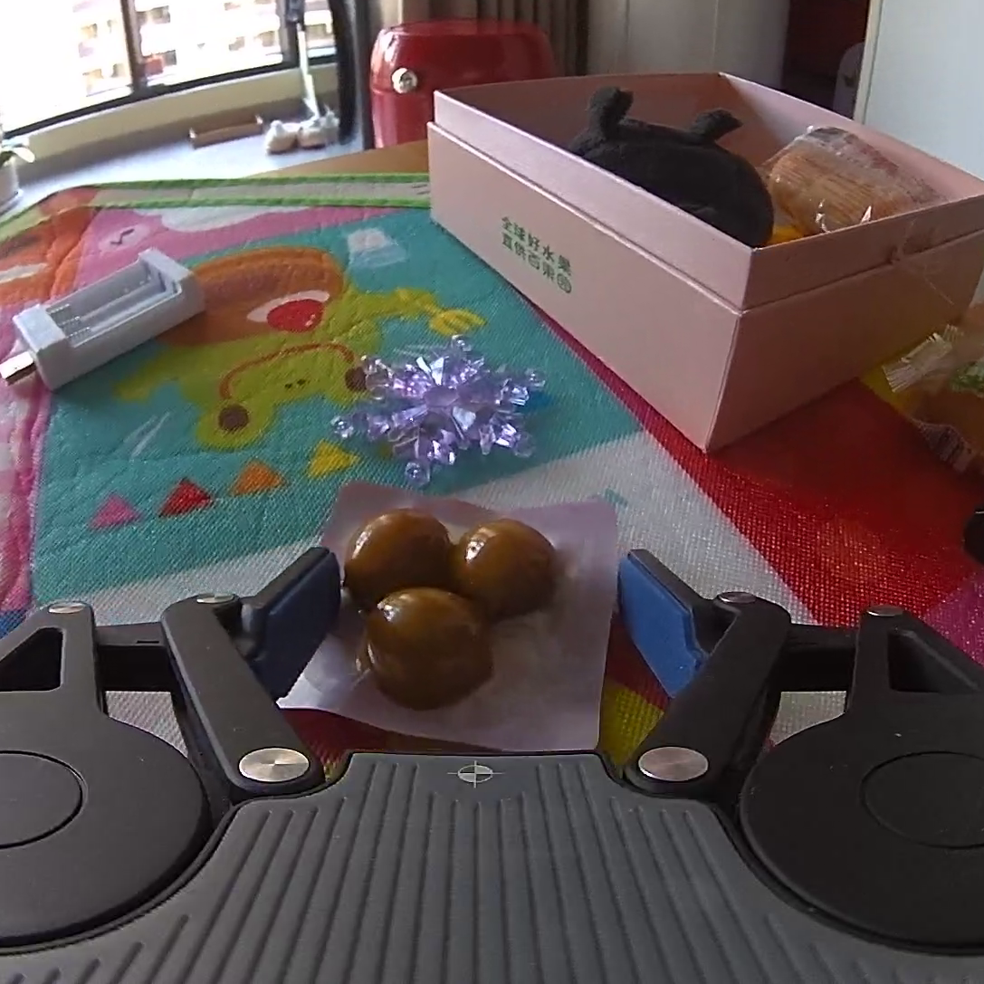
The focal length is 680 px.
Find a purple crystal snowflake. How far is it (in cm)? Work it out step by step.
Pixel: (440, 410)
Opposite edges: (335, 434), (541, 389)
Size in pixels = √((541 − 335)² + (434 − 389)²) = 211 px
Real size ≈ 6.9 cm
Depth = focal length × real size ÷ size in pixels = 680 × 6.9 ÷ 211 = 22.2 cm
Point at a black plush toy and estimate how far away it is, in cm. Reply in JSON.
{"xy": [671, 170], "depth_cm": 22.4}
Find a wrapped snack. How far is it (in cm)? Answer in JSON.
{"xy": [834, 179], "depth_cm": 25.7}
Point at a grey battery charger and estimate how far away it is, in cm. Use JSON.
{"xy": [109, 320], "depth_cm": 24.7}
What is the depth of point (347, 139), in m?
1.561
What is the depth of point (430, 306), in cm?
26.6
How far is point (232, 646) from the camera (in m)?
0.084
